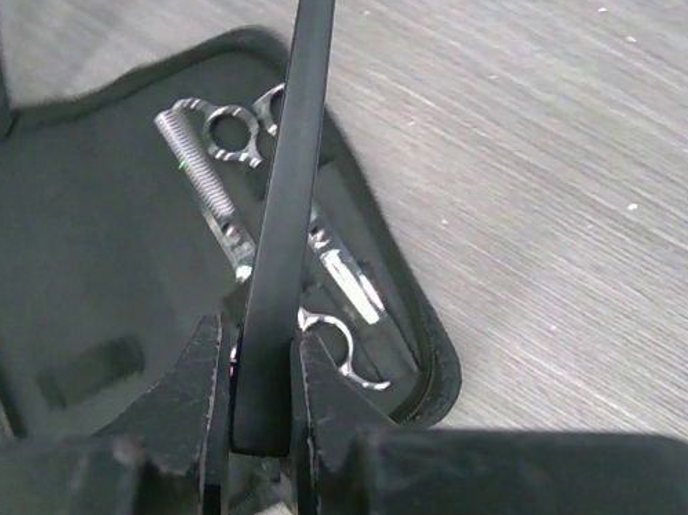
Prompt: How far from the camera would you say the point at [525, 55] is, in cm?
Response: Around 31.9cm

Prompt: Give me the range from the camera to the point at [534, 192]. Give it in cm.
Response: Around 30.2cm

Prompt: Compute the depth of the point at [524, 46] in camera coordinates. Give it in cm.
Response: Around 32.1cm

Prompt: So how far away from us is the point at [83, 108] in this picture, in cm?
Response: Around 29.3cm

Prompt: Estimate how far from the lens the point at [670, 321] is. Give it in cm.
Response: Around 29.2cm

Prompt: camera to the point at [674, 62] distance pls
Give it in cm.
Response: Around 32.4cm

